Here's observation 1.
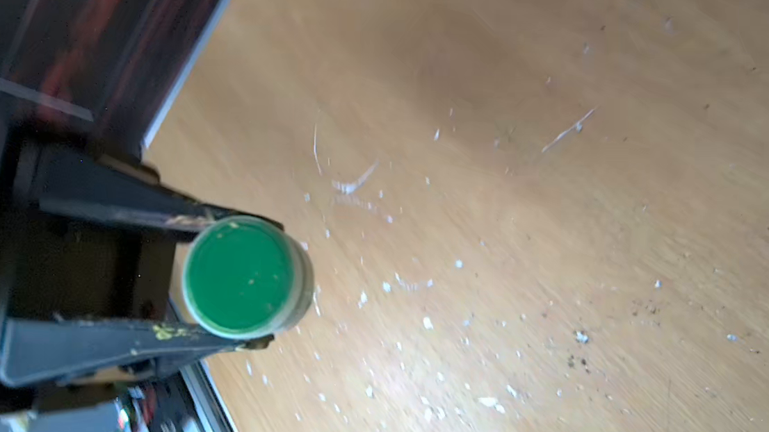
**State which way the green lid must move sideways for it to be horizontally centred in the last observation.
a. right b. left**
a.

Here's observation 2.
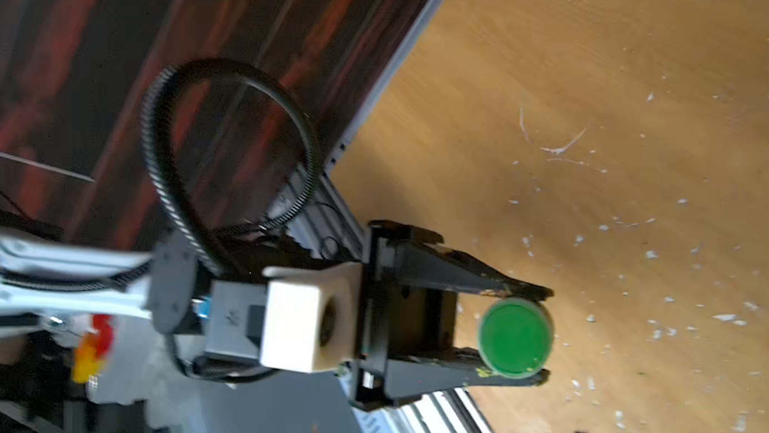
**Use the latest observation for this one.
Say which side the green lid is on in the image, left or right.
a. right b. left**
a.

